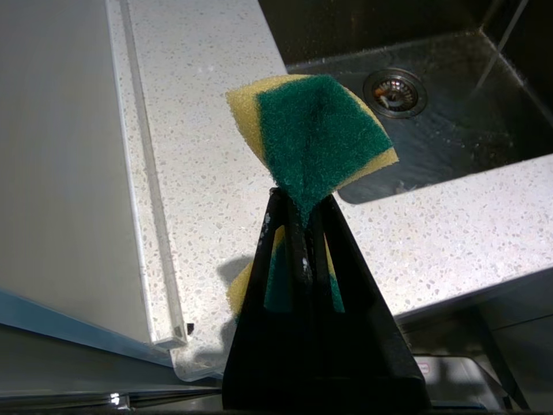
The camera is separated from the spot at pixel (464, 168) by 59.5 centimetres.
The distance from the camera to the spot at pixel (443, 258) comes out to 31.2 centimetres.
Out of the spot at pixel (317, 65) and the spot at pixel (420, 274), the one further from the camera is the spot at pixel (317, 65).
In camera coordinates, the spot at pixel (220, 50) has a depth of 41.1 centimetres.
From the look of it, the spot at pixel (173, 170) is 34.8 centimetres from the camera.
